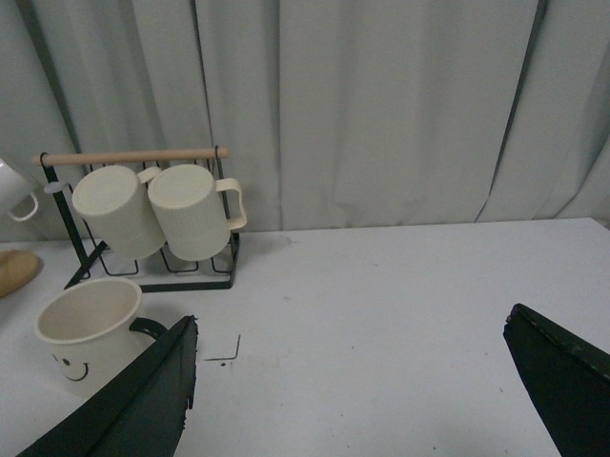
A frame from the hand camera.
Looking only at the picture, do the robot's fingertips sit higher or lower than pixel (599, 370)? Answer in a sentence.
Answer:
The robot's fingertips are higher in the picture.
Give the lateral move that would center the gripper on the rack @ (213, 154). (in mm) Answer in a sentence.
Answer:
Centering the tool tip on the rack @ (213, 154) calls for a sideways translation of 126 mm left.
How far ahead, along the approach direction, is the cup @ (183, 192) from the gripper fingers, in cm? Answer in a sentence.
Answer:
Moving straight along its axis, the tool tip reaches the level of the cup @ (183, 192) after 31.3 cm.
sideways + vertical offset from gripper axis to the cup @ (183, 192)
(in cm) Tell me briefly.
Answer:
Move 14.5 cm left and 10.3 cm down.
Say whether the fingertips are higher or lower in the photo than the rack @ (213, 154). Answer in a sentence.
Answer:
The fingertips are lower in the photo.
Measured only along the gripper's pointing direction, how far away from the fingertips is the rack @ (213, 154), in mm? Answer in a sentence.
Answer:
Looking down the gripper's axis, the fingertips are behind the rack @ (213, 154) by 388 mm.
